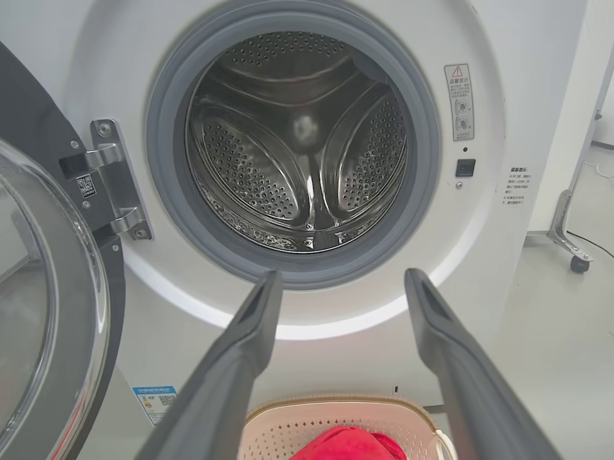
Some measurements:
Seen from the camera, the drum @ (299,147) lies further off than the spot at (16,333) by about 40.7 centimetres.
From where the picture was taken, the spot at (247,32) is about 28.7 centimetres away.
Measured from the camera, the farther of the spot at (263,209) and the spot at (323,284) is the spot at (263,209).
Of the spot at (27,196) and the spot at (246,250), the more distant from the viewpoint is the spot at (246,250).
